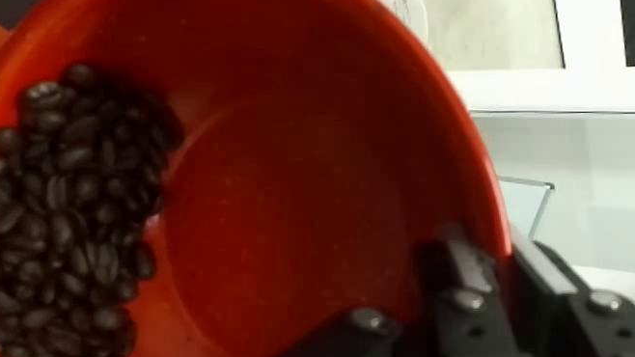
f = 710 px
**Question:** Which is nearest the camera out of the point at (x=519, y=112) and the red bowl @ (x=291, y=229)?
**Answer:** the red bowl @ (x=291, y=229)

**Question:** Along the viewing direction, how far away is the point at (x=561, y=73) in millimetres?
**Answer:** 1940 mm

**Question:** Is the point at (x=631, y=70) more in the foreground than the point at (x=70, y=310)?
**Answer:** no

